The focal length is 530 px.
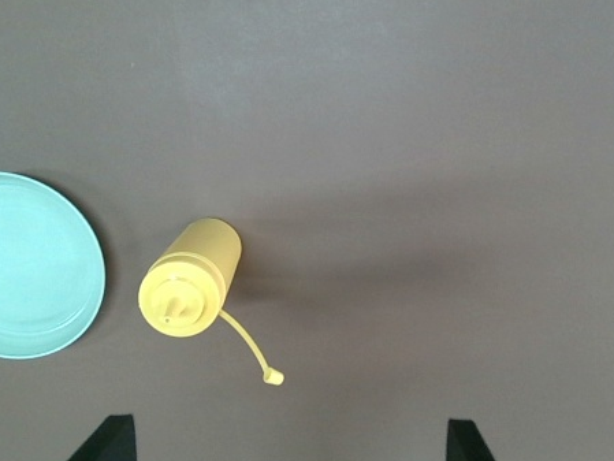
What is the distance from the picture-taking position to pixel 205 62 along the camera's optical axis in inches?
20.64

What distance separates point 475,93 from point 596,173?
15.8 cm

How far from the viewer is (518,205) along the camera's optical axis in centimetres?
55.4

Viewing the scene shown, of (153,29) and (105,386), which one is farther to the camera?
(105,386)

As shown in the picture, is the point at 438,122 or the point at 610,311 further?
the point at 610,311

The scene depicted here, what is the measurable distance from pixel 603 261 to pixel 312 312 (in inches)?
12.87

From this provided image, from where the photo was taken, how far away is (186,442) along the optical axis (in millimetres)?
624

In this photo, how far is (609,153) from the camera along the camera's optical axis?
1.771 ft

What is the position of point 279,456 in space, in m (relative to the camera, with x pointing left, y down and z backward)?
(0.032, 0.269, -0.628)

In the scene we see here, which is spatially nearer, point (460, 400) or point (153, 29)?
point (153, 29)

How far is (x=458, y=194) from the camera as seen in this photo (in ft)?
1.810

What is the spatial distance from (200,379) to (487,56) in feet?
1.520

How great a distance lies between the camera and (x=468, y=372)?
0.600 m

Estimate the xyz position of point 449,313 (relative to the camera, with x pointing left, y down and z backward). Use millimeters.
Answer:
(-159, 93, -583)

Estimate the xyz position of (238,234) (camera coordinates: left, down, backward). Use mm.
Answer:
(72, 4, -564)

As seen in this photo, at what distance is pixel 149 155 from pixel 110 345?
218mm

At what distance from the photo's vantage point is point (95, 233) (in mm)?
566

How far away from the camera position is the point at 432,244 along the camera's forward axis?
56.4 cm

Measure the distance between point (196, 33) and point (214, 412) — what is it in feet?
1.354

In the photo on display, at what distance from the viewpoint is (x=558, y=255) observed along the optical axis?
56.6cm

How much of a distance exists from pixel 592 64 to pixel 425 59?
0.170 metres
